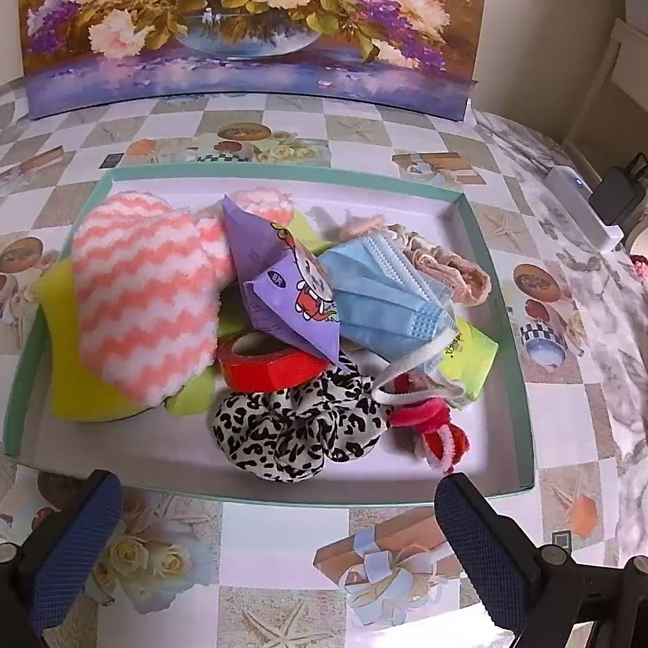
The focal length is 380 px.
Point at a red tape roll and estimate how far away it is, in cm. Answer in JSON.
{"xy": [256, 364], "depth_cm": 17.0}
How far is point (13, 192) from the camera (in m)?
0.293
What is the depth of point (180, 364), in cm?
16.8
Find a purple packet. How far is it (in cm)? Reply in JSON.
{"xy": [287, 294], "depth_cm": 14.3}
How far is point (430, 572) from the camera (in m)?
0.170
